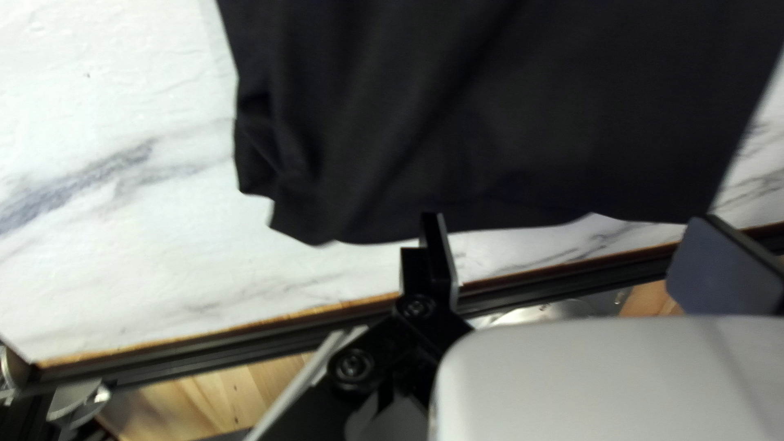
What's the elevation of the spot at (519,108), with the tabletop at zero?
1.5 centimetres
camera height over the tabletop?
20.1 centimetres
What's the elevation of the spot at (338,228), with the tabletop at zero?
1.8 centimetres
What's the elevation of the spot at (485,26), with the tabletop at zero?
1.6 centimetres
